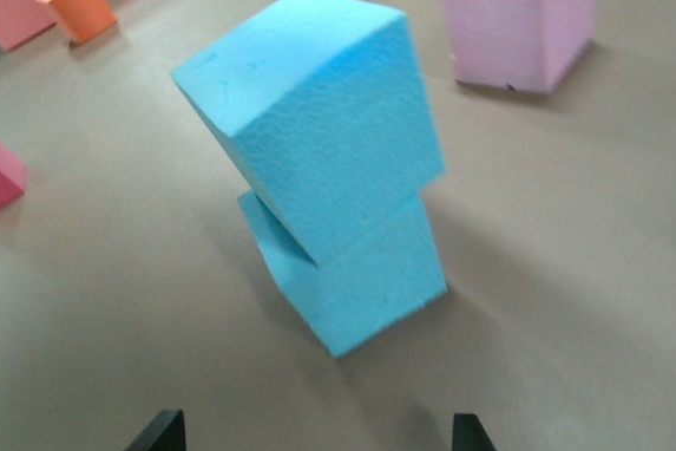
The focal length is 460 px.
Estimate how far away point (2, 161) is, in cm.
41.2
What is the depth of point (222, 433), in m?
0.20
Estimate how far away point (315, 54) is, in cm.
12.4
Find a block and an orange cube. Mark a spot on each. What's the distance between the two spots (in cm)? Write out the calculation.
Block: at (519, 25), depth ≈ 25.0 cm
Orange cube: at (79, 7), depth ≈ 61.5 cm
Offset in the image plane ≈ 51.0 cm
Depth offset = 61.5 - 25.0 = 36.5 cm
Total distance = √(offset in the image plane² + depth offset²) = √(51.0² + 36.5²) = 62.7 cm
